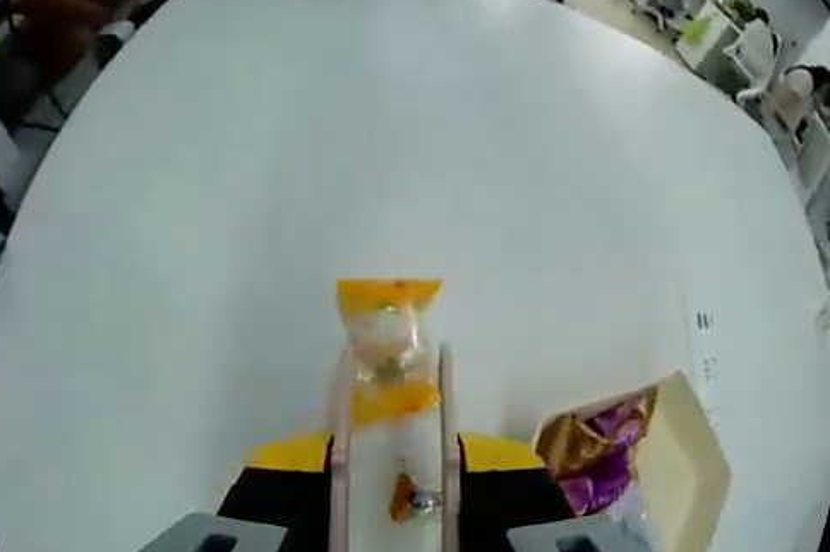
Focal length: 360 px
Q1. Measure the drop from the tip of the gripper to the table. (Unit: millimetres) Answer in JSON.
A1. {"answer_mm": 54}

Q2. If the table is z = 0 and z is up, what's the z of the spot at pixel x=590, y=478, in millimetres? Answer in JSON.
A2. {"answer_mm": 22}

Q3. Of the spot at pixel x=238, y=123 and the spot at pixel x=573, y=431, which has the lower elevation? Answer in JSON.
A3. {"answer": "spot at pixel x=238, y=123"}

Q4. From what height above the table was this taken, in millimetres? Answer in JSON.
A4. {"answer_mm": 190}

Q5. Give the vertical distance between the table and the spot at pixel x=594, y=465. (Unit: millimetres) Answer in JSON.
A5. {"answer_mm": 22}

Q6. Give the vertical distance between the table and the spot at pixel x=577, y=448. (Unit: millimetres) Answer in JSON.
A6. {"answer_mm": 25}

